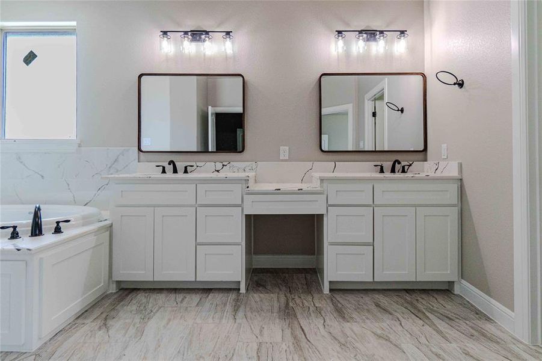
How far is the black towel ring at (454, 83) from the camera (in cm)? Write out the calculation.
Opposite edges: (435, 74), (464, 85)
Actual size ≈ 22.3 cm
Size in pixels = √((464 − 435)² + (85 − 74)²) = 31 px
Focal length ≈ 320 px
Distance from the camera = focal length × actual size ÷ size in pixels = 320 × 22.3 ÷ 31 = 230.2 cm
